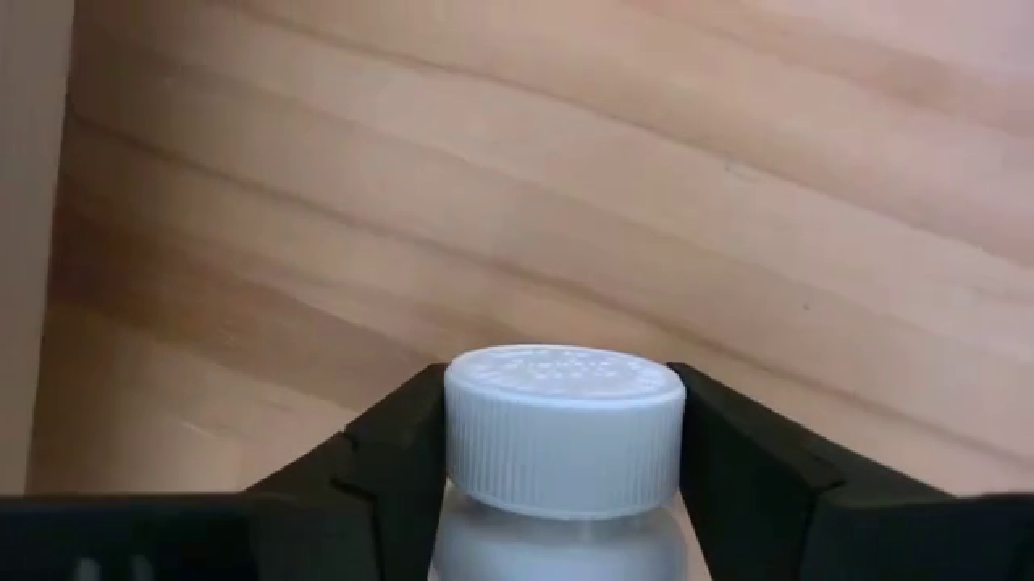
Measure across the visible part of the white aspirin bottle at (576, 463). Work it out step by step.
Actual size ≈ 3.8 cm
Opposite edges: (448, 463), (677, 463)
Size in the image = 677 − 448 = 229 px
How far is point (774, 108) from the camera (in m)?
0.104
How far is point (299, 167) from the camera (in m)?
0.125
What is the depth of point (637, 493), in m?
0.081
